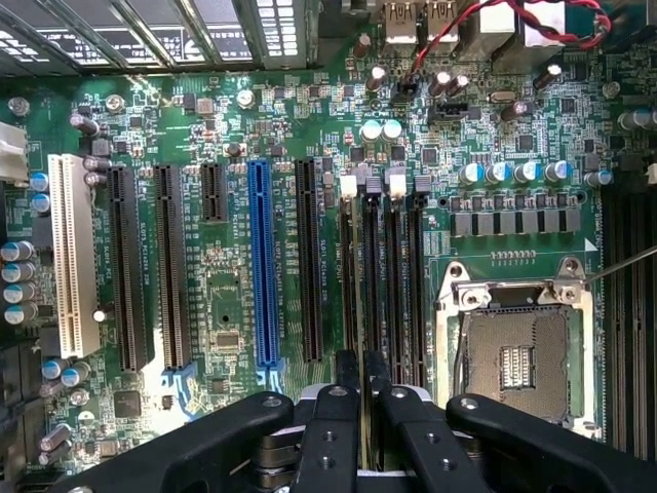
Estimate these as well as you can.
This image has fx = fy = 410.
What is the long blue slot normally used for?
Plugging in an expansion card.
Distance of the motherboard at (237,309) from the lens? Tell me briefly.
Looking through the camera, the motherboard at (237,309) is about 188 mm away.
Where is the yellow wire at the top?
The wire at the top is red.
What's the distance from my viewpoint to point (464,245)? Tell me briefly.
Along the camera's viewing axis, point (464,245) is 190 mm out.
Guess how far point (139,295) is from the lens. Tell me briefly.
The depth of point (139,295) is 182 mm.
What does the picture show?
A black gripper reaches over a green computer motherboard with expansion slots, memory slots and a square processor socket.
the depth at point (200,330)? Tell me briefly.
Seen from the camera, point (200,330) lies at a depth of 188 mm.
